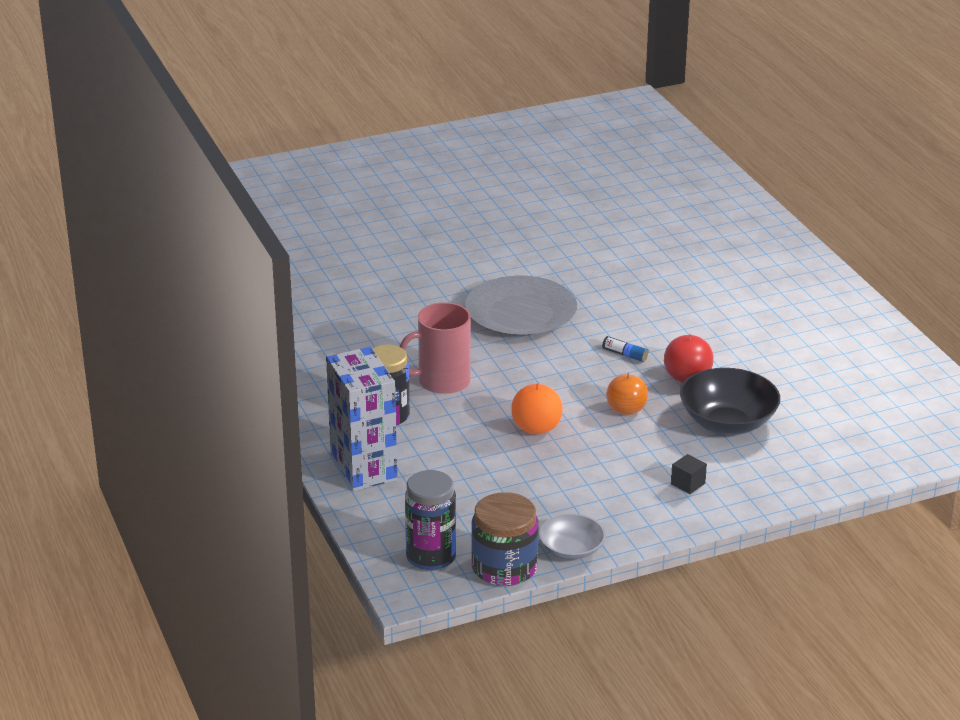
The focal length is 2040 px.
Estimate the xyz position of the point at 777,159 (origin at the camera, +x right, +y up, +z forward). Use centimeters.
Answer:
(74.0, 49.9, 507.8)

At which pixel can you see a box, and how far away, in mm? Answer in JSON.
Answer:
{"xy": [362, 418], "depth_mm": 2795}

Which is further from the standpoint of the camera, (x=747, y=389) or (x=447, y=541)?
(x=747, y=389)

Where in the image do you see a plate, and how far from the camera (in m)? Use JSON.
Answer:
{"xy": [521, 304], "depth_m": 3.263}

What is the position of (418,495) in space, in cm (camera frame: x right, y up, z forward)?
(-8.0, -17.6, 264.4)

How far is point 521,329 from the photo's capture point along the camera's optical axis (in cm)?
320.0

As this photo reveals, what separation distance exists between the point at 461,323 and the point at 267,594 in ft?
1.969

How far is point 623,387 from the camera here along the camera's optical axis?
2.980m

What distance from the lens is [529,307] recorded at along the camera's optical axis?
3255 mm

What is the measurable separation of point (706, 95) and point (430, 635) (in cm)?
225.5

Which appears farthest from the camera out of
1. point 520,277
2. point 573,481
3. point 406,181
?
point 406,181

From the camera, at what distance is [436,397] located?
3050 mm

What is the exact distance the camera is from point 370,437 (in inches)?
110.91

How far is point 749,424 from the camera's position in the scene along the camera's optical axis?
114.92 inches

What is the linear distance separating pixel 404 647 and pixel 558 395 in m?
0.784

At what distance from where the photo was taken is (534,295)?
10.770ft

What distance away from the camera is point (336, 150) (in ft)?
12.182

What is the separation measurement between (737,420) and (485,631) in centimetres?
80.3

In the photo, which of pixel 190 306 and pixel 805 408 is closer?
pixel 190 306
